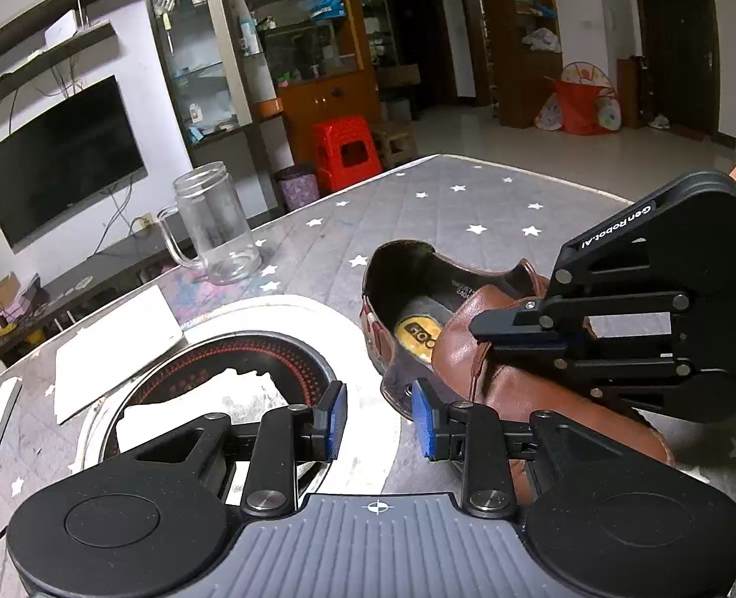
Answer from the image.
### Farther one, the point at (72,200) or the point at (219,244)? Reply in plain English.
I'd go with the point at (72,200).

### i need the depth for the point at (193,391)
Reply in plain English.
Maybe 27.4 centimetres.

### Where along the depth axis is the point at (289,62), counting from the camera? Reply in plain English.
Roughly 203.5 centimetres.

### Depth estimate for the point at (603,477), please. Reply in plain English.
I'd say 5.9 centimetres.

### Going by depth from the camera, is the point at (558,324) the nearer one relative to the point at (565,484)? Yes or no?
No.

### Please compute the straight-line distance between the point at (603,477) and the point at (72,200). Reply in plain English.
About 237.4 centimetres apart.

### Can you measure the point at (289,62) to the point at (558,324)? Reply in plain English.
About 250.8 centimetres.

